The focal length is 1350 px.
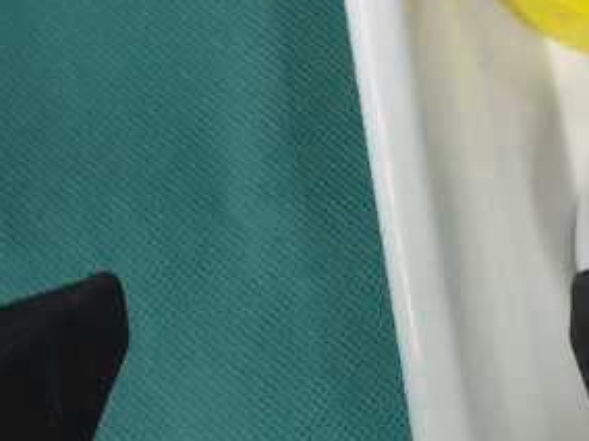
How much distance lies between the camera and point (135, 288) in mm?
257

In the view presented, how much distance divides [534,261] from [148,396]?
77mm

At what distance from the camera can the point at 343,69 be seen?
265mm

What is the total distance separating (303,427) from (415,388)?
0.150 ft

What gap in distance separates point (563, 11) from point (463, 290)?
0.214ft

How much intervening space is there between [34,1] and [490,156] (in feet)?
0.314

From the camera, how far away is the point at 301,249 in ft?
0.844

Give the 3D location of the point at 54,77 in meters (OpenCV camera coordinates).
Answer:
(-0.047, -0.028, 0.268)

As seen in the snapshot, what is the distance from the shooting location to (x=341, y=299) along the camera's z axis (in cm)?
25.4

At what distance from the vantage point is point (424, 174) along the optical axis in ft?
0.706

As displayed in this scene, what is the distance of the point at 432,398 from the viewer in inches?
8.14

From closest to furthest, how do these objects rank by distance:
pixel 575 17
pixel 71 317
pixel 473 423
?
1. pixel 71 317
2. pixel 473 423
3. pixel 575 17

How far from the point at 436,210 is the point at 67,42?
0.305 feet

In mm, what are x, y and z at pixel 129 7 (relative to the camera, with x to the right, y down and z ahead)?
(-33, -42, 271)

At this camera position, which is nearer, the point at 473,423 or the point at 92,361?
the point at 92,361

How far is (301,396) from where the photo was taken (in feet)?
0.822

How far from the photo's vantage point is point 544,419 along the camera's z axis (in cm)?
24.7

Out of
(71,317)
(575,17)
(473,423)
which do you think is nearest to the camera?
(71,317)

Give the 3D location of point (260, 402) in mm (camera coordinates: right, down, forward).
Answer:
(-6, 34, 251)

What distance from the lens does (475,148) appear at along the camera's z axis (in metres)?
0.256

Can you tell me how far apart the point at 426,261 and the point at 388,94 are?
0.093ft

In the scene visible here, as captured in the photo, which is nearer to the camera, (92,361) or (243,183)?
(92,361)

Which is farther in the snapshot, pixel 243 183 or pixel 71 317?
pixel 243 183
